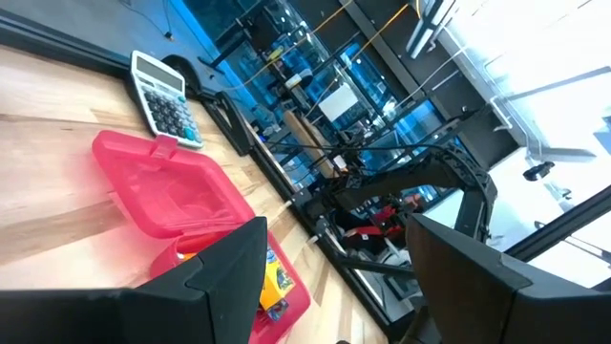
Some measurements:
(1) What's the depth to pixel (477, 129)? No need to be exact.
Solution: Seen from the camera, pixel (477, 129) lies at a depth of 386 cm.
(2) Estimate the true distance between pixel (230, 252) and pixel (550, 91). No need to be exact.
Solution: Measured point to point, pixel (230, 252) and pixel (550, 91) are 409 cm apart.
(3) Can you see whether pixel (4, 233) or pixel (550, 91) is farther from the camera?
Solution: As for pixel (4, 233) and pixel (550, 91), the farther away is pixel (550, 91).
(4) quick q: pixel (417, 125) under 850 cm from the cam?
Solution: yep
(5) Need depth of pixel (478, 303) from the camera. No need to be exact.
Solution: In this image, the depth of pixel (478, 303) is roughly 7 cm.
(6) How far does the camera sit from pixel (166, 258)? No need to be exact.
Solution: The z-distance from the camera to pixel (166, 258) is 29 cm.
(7) More than 4.3 cm between the camera and pixel (230, 252)?
Solution: yep
